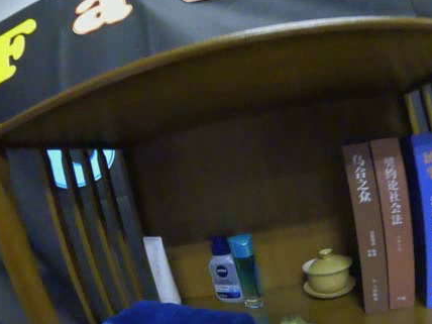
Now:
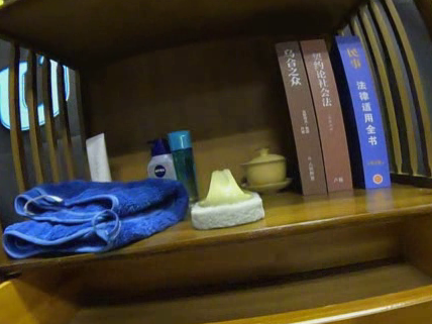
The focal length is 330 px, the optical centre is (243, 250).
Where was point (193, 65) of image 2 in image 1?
[248, 145]
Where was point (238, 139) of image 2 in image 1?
[300, 232]
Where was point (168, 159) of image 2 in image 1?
[229, 261]
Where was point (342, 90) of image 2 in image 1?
[414, 203]
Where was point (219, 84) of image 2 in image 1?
[279, 168]
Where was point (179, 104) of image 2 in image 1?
[236, 191]
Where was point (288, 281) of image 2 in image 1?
out of view
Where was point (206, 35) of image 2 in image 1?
[259, 112]
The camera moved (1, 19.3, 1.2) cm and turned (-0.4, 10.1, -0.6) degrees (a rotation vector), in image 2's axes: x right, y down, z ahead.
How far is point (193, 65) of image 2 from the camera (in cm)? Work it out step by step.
In image 1: (248, 145)
Lens distortion: too large to triangulate
Depth by eye ≈ 53.7 cm
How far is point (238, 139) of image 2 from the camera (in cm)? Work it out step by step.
In image 1: (300, 232)
Lens distortion: too large to triangulate
Depth by eye ≈ 58.5 cm
